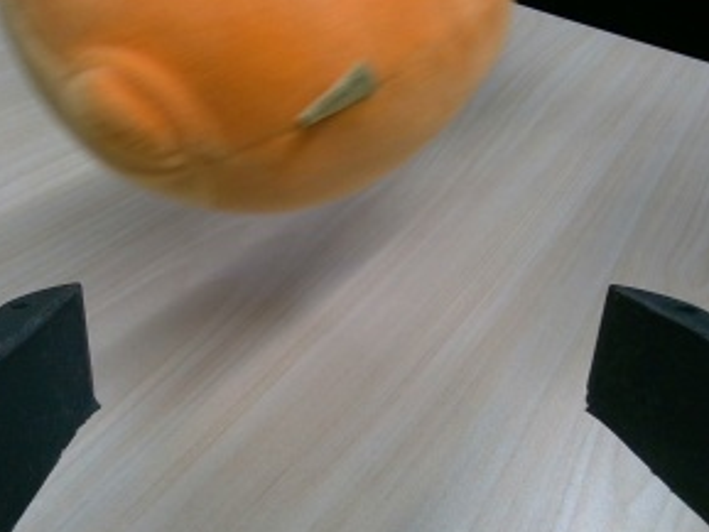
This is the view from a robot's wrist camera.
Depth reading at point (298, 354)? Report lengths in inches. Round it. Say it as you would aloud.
Eight inches.
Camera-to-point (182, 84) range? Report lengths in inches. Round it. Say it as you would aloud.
Four inches.
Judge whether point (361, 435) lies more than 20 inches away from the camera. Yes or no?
No.
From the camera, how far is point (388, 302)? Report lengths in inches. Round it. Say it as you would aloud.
Nine inches.
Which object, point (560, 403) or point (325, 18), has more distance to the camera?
Point (560, 403).
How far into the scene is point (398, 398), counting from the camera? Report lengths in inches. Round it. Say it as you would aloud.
Eight inches.
